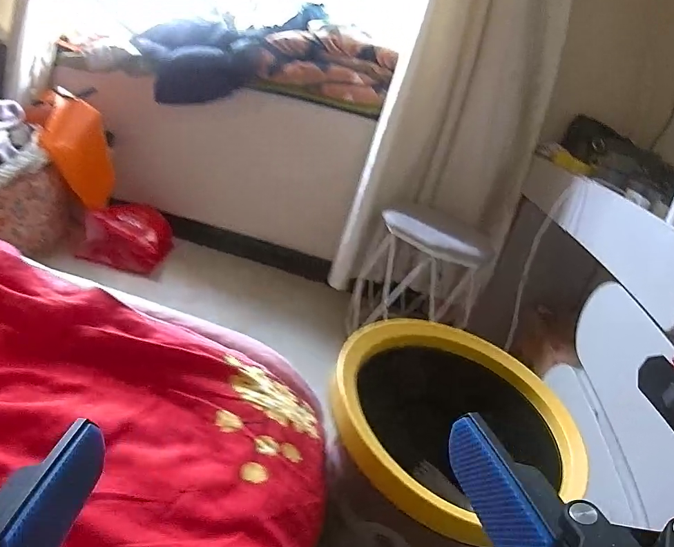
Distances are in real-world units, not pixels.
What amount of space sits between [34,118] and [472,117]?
4.928ft

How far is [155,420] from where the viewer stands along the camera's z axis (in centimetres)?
26.4

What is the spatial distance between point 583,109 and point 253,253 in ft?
4.444

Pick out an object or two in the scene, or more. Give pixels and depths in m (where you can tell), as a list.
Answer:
- white wire stool (431, 277)
- red bag (127, 236): 1.324 m
- orange bag (79, 153): 1.209 m

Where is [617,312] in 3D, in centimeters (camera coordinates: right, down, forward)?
(52.0, 5.7, 65.6)

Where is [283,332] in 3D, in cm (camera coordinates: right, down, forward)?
(-16.7, 18.3, 131.6)

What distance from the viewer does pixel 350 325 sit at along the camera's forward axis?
1.375 metres

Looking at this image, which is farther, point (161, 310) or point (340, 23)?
point (340, 23)

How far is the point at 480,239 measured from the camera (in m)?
1.225

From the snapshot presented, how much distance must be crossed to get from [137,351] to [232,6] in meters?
1.716

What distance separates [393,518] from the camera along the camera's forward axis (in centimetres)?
29.3

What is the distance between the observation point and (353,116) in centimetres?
137.1

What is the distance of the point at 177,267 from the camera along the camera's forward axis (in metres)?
1.451

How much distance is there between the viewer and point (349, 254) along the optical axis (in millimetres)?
1291

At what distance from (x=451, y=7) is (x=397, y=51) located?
10.98 inches

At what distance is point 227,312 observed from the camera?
1.317 metres

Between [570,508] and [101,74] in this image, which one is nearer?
[570,508]
